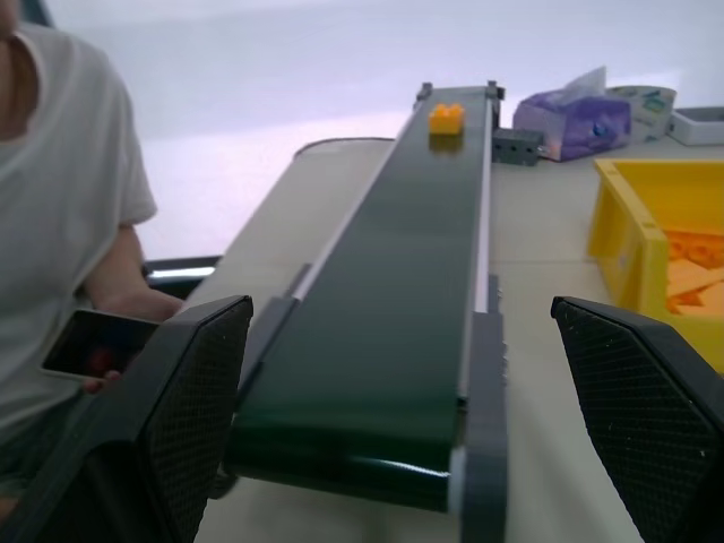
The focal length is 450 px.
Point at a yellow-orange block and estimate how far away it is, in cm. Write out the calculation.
Position in the image: (446, 118)
Opposite edges: (429, 119), (463, 119)
Span in pixels = 463 − 429 = 34 px
Physical span ≈ 3.6 cm
Depth = focal length × physical span / span in pixels = 450 × 3.6 / 34 = 47.6 cm
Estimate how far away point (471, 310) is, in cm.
20.0
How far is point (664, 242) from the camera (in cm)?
24.0
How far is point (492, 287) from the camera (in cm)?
22.5
